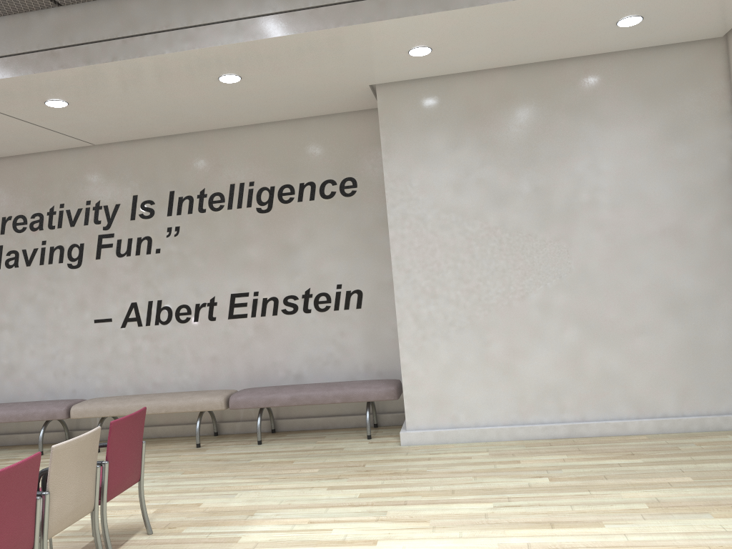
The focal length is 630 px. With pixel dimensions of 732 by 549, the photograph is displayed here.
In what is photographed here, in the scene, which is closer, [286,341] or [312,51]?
[312,51]

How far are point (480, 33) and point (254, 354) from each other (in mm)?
4228

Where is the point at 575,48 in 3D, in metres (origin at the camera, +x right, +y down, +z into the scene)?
(1.86, -2.00, 5.62)

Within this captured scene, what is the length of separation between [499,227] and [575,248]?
727mm

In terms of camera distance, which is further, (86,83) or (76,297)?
(76,297)

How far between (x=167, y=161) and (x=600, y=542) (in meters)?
6.00

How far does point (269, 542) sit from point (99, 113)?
4.46 m

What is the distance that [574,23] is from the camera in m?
5.01

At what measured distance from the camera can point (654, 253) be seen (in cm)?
580

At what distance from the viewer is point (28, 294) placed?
7723mm

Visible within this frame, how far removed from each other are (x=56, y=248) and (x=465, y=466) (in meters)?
5.49

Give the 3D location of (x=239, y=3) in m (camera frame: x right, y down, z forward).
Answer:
(-0.96, -2.06, 4.80)

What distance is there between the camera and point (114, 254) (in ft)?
24.8

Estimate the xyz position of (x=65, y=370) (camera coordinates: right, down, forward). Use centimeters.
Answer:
(-363, 115, 765)

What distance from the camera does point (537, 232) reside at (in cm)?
596

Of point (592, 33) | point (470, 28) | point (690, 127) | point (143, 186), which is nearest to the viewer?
point (470, 28)

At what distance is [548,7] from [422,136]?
70.2 inches

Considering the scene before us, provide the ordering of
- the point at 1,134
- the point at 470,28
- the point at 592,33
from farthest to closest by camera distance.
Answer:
the point at 1,134 → the point at 592,33 → the point at 470,28

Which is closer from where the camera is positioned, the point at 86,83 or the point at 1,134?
the point at 86,83

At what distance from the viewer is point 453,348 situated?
6.09m

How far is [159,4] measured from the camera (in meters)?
4.90

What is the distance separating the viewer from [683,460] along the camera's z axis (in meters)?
4.97

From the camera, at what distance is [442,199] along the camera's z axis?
6093 mm
